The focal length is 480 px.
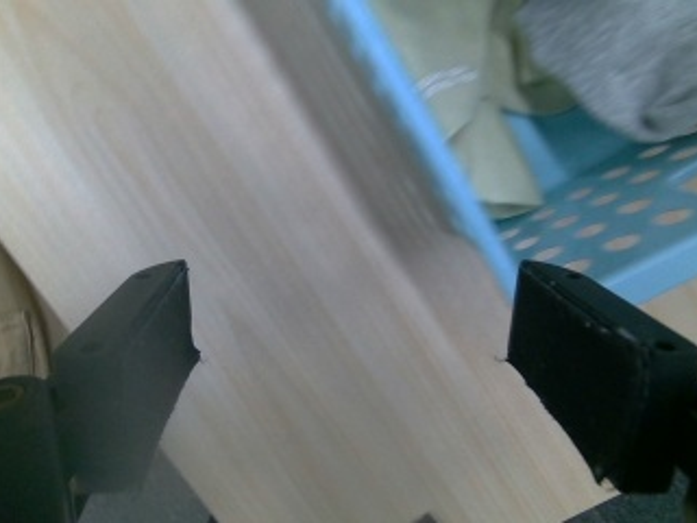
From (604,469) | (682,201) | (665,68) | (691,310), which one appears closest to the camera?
(604,469)

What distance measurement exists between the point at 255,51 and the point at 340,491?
0.688ft

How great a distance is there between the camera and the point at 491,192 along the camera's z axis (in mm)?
182

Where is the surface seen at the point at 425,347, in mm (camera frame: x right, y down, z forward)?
(35, 40, 223)

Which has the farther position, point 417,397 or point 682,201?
point 417,397

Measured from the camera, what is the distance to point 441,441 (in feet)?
0.766

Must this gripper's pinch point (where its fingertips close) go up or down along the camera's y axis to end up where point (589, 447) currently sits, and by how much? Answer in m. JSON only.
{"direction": "down", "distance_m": 0.024}

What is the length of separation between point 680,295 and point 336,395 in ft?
0.522

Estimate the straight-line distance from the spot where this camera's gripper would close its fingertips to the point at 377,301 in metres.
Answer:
0.106

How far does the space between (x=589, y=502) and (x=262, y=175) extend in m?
0.223

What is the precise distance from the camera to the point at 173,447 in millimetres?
229

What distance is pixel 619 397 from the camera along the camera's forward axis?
0.072 m

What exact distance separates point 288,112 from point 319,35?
0.032 m

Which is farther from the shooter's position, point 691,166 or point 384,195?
point 384,195

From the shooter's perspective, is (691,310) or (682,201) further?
(691,310)

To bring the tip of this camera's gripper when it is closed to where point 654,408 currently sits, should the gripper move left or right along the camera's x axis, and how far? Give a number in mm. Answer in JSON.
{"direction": "right", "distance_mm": 43}

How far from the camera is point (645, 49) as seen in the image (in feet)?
0.591

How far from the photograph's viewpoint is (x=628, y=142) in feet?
0.658

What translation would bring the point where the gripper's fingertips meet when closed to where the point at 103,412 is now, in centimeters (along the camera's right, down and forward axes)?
(-3.4, 1.5, -4.9)

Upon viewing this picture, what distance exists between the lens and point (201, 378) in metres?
0.223

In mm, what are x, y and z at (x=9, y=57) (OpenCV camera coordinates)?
(-143, -86, 188)

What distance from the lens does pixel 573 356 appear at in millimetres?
82

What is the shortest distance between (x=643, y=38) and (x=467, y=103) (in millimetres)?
70

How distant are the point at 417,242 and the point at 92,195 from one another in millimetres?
146

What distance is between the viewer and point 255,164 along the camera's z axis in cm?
20.2

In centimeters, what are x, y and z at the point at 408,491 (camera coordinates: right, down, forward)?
(2.9, 11.5, 23.8)

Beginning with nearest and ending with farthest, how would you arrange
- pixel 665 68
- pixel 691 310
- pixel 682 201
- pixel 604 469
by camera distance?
1. pixel 604 469
2. pixel 682 201
3. pixel 665 68
4. pixel 691 310
